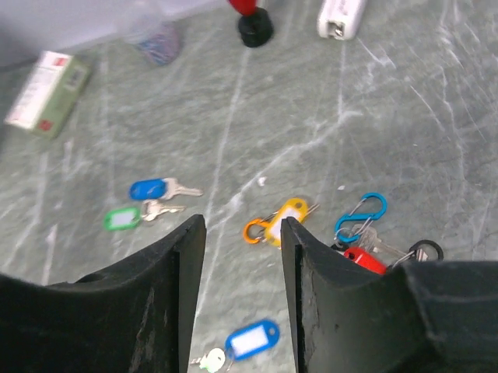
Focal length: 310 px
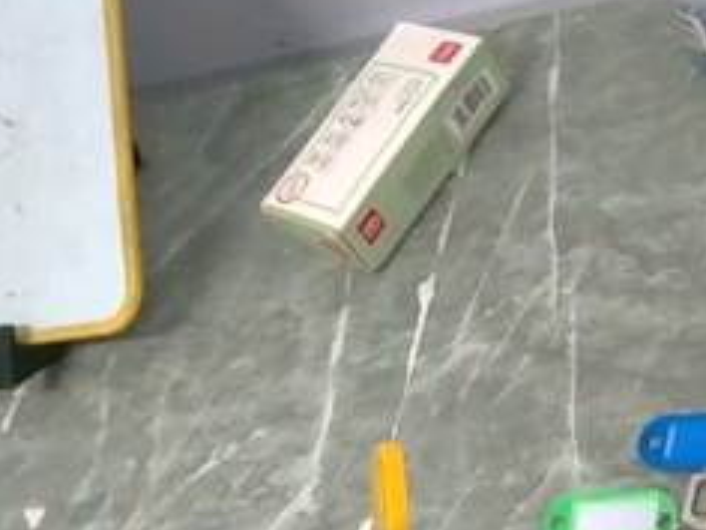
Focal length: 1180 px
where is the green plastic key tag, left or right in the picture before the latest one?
Left

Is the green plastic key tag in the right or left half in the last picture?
Right

